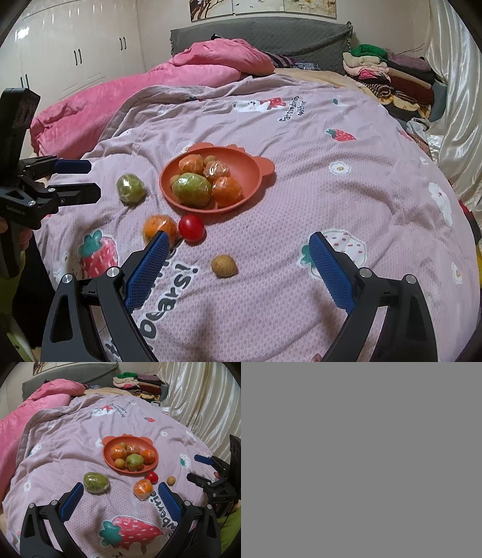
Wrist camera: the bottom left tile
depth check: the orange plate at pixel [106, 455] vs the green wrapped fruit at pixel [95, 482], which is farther The orange plate.
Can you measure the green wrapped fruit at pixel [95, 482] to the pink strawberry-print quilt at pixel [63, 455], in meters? 0.133 m.
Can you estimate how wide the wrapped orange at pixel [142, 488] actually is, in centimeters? 4.2 cm.
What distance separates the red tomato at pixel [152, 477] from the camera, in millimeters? 206 mm.
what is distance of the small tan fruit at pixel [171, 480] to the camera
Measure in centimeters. 20.9 cm.
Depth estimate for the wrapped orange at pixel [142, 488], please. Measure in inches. 7.1 in.
